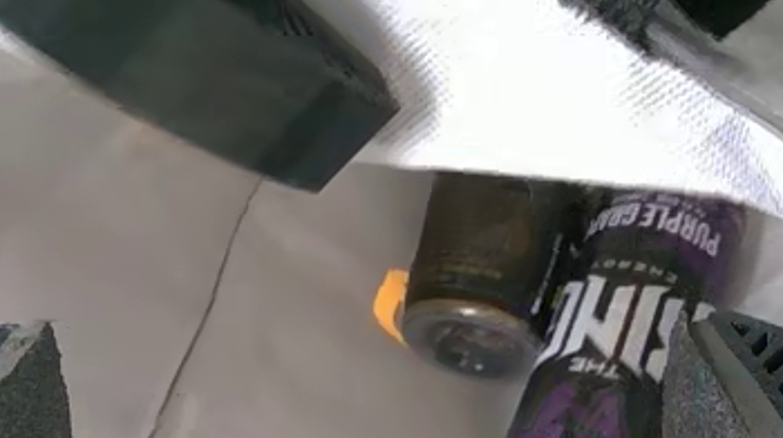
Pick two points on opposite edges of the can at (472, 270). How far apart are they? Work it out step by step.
Real span: about 5.3 cm
Edges: (415, 258), (549, 286)
Span in the image = sqrt((549 - 415)^2 + (286 - 258)^2) = 137 px
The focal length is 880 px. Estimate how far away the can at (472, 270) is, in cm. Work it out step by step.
Depth = focal length * real span / span in the image = 880 * 5.3 / 137 = 34.0 cm
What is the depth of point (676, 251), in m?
0.323
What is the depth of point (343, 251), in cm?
34.3
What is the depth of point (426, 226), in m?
0.356
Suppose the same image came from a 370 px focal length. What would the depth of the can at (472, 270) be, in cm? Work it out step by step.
Depth = focal length * real span / span in the image = 370 * 5.3 / 137 = 14.3 cm
